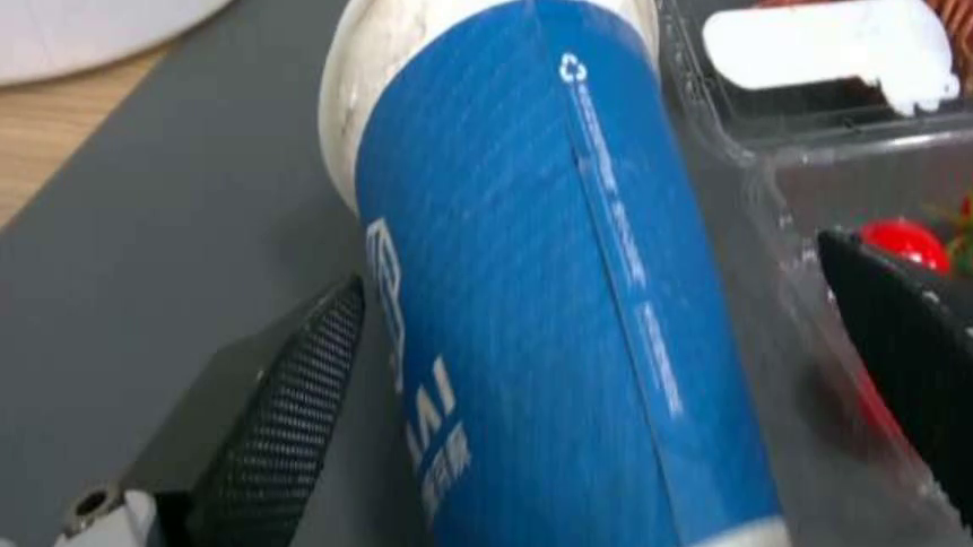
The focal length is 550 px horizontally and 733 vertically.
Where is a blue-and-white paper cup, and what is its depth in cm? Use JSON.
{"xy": [503, 156], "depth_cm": 9.8}
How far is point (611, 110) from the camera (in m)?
0.10
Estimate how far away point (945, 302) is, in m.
0.08
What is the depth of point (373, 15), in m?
0.12
